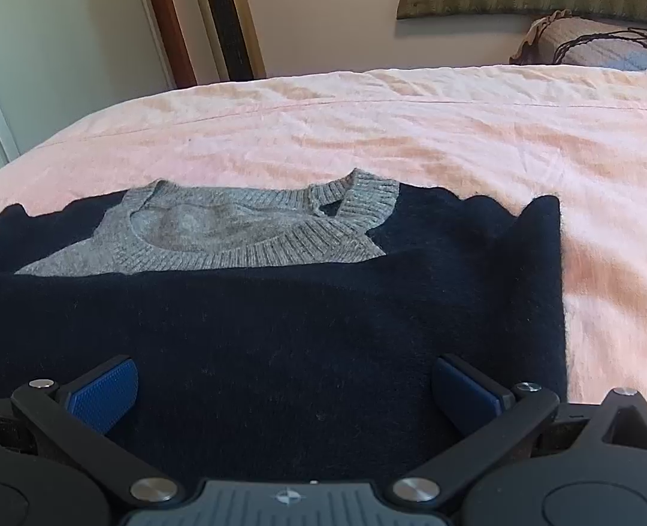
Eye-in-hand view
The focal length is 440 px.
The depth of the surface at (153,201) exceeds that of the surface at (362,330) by 14.1 centimeters.
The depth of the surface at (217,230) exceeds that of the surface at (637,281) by 9.5 centimeters.
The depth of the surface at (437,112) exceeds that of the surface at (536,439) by 27.4 centimeters.
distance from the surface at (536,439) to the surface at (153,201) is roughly 29.0 centimeters
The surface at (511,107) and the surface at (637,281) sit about 23.8 centimeters from each other.
